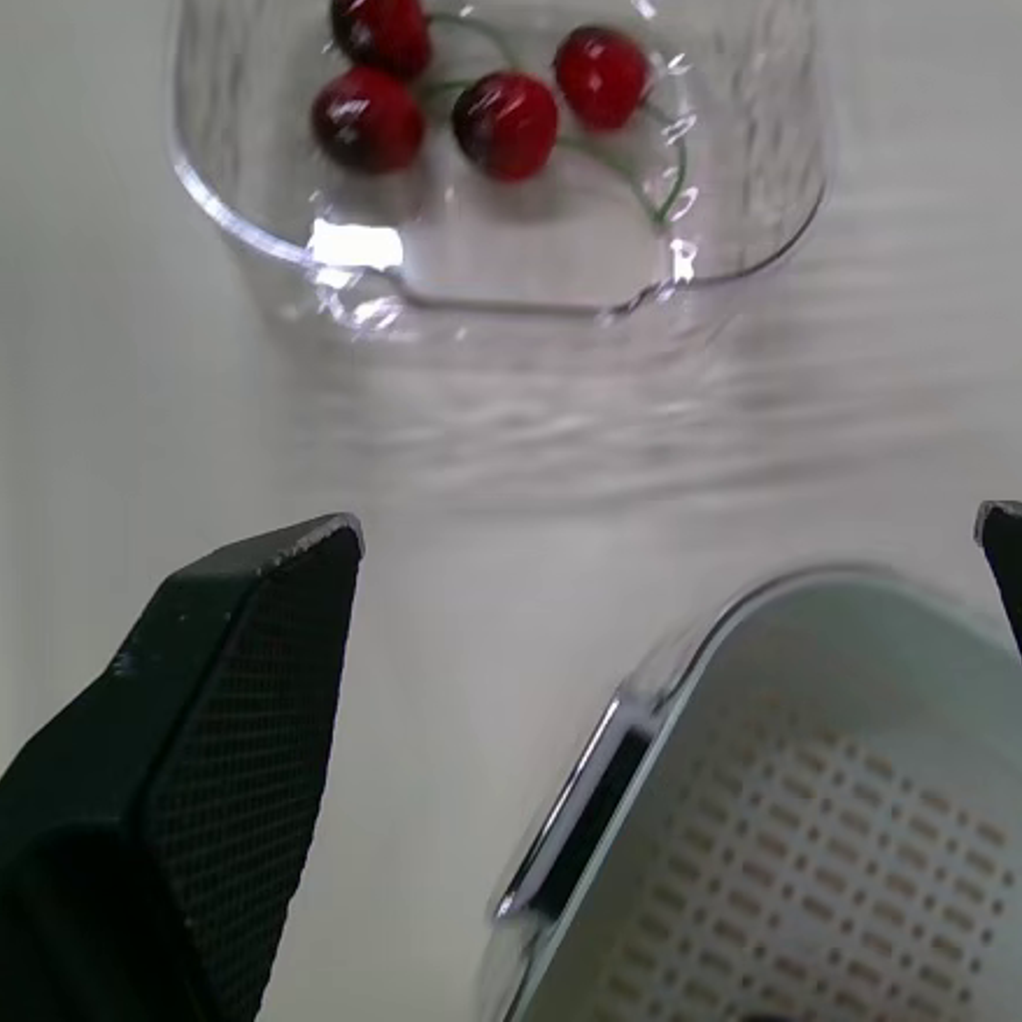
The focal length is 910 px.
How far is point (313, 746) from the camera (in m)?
0.084
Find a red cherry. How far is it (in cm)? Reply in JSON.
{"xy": [378, 22], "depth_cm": 26.3}
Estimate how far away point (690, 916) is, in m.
0.227
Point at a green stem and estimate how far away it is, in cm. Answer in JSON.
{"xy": [487, 31], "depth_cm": 29.2}
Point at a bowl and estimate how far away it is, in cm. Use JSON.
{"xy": [648, 217], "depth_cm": 28.6}
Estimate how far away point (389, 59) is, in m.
0.269
